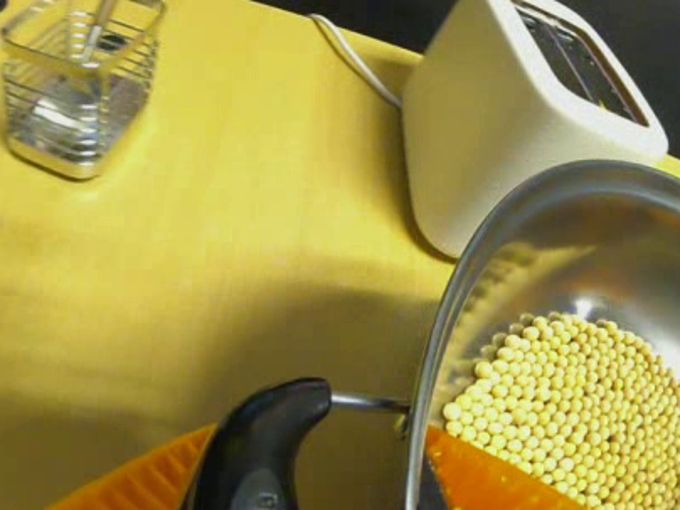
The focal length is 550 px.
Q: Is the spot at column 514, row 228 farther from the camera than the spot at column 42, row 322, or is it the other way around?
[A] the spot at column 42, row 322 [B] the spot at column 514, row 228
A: [A]
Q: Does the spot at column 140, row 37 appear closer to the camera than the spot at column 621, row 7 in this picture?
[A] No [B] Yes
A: [B]
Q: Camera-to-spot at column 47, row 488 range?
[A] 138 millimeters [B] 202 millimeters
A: [B]
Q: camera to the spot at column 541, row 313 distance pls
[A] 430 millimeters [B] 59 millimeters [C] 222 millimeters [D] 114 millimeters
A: [C]
